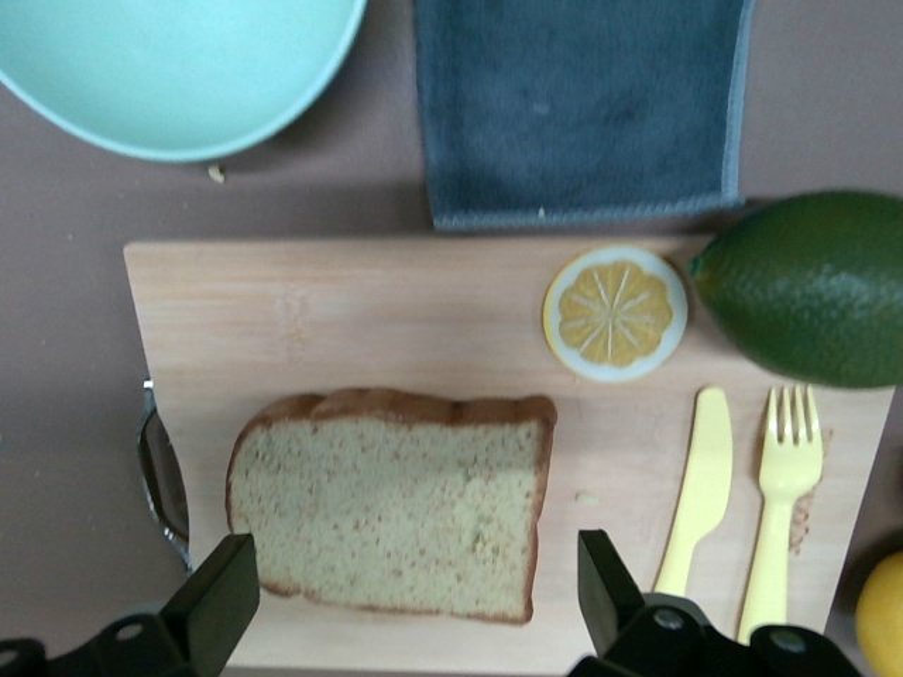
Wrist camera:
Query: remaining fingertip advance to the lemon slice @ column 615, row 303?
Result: I'd say 7 cm.
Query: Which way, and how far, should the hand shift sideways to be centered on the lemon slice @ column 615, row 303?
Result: 8 cm to the right, roughly.
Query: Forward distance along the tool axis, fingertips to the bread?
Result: That'd be 8 cm.
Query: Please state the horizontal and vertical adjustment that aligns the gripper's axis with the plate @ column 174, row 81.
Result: Adjust 9 cm to the left and 15 cm up.
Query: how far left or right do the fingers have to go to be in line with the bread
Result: My estimate is 2 cm to the left.
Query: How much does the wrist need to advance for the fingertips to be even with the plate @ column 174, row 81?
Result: It's 5 cm.
